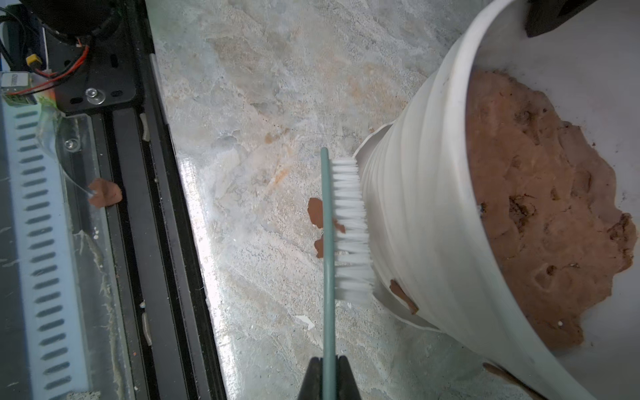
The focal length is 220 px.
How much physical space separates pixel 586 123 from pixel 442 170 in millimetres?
155

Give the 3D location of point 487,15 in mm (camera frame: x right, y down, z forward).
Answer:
(58, -61, 79)

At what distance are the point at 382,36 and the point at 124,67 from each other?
10.46 inches

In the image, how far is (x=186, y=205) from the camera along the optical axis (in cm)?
22.2

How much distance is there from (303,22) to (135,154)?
21.2 cm

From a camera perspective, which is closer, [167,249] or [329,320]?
[329,320]

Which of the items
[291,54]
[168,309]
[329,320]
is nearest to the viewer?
[329,320]

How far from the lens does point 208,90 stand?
22.8 cm

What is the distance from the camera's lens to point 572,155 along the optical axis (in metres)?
0.140

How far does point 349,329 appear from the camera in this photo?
239 mm

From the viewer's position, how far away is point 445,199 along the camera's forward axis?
73mm

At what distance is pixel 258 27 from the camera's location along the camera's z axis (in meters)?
0.237

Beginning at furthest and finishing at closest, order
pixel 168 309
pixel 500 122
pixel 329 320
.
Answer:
pixel 168 309
pixel 500 122
pixel 329 320

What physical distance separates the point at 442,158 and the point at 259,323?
0.746 ft

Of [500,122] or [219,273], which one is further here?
[219,273]

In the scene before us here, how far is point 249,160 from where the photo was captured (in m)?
0.232

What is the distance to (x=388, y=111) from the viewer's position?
10.01 inches

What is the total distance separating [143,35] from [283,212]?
213 mm

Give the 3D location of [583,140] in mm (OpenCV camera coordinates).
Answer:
(167, -34, 143)

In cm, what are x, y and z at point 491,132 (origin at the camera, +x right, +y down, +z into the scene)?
(9.5, -3.5, 12.6)

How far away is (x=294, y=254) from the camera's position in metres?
0.234

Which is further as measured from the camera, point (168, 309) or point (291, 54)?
point (291, 54)

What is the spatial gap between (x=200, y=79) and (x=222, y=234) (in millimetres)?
148
